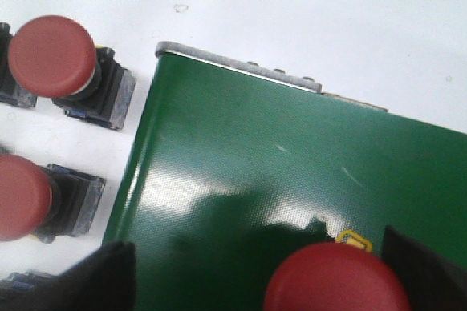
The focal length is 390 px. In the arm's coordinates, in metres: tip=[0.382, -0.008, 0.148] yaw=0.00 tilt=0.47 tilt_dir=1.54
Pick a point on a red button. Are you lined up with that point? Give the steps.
Red button: at (52, 51)
Where the gripper would land: (256, 288)
Gap right in the image: about -0.092 m
Gap up in the image: about 0.092 m
Image right, in the arm's axes = (cos(yaw), sin(yaw)) = (cos(0.00), sin(0.00)) = (1.000, 0.000)
Image up, in the arm's axes = (-sin(yaw), cos(yaw)) = (0.000, 1.000)
Move = gap right * image right + gap up * image up = -0.092 * (1.000, 0.000) + 0.092 * (0.000, 1.000) = (-0.092, 0.092) m
Goal = tip + move = (0.382, -0.008) + (-0.092, 0.092) = (0.290, 0.084) m
Length of the move = sqrt((-0.092)^2 + 0.092^2) = 0.130 m
Lined up (within 0.02 m)? 0.130 >= 0.02, so no
